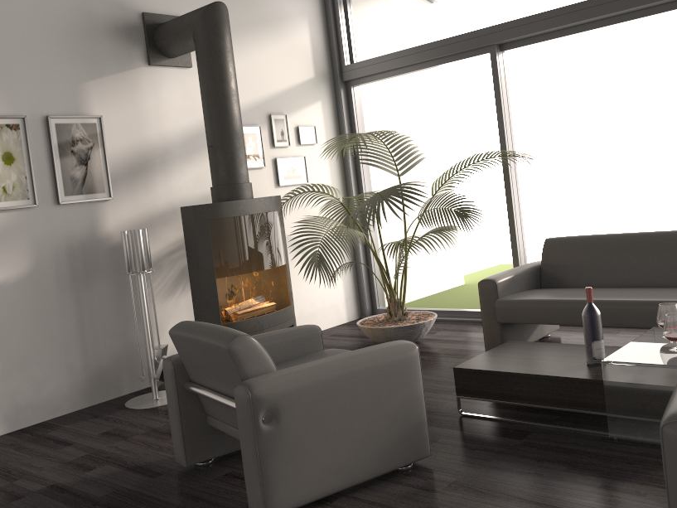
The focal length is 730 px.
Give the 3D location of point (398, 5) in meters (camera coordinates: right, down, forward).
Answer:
(0.64, -2.61, 7.61)

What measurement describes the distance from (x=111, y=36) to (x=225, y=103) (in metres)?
0.95

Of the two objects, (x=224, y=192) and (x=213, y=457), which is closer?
(x=213, y=457)

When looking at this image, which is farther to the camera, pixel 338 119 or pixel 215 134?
pixel 338 119

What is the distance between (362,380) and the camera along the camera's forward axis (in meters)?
3.01

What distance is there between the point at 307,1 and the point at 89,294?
132 inches

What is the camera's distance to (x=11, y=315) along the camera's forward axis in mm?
4511

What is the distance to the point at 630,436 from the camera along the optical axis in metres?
3.21

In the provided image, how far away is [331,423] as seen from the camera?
292 cm

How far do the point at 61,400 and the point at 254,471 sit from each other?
96.7 inches

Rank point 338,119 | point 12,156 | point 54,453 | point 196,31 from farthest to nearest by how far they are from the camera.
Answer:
point 338,119
point 196,31
point 12,156
point 54,453

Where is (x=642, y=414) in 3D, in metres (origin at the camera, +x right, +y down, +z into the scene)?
(1.29, 0.68, 3.16)

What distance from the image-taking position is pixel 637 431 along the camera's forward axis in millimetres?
3180

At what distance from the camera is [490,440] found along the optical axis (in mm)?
3421

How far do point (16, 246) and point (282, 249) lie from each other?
1.77m

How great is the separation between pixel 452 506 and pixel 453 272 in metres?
5.52

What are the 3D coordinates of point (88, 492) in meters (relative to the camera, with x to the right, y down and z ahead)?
(-1.13, 1.08, 3.36)

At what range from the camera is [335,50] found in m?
6.71

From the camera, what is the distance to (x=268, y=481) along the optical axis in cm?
278

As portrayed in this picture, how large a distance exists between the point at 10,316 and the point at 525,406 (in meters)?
3.08

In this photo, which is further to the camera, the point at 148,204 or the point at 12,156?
the point at 148,204

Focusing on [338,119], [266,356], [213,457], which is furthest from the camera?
[338,119]

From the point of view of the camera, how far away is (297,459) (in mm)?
2841
